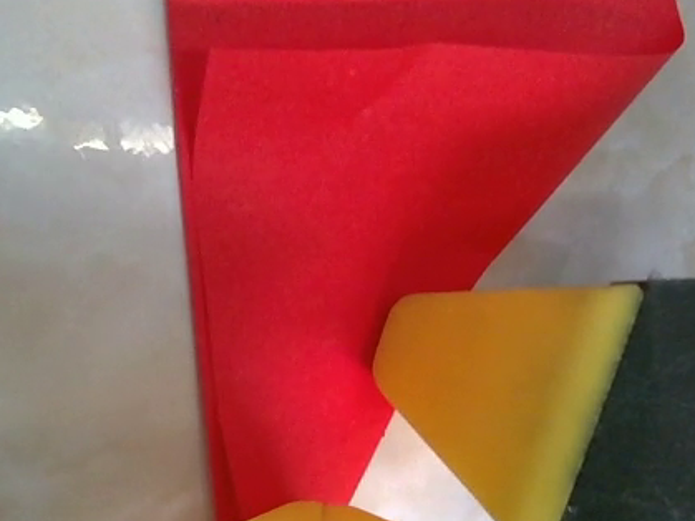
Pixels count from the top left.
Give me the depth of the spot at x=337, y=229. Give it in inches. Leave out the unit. 3.8
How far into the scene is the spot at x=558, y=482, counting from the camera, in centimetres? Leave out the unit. 7.3
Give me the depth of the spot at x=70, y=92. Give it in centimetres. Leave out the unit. 7.1
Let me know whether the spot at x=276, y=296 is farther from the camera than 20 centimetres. No.
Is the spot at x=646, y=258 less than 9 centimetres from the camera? No.
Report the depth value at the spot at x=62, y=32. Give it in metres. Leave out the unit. 0.070
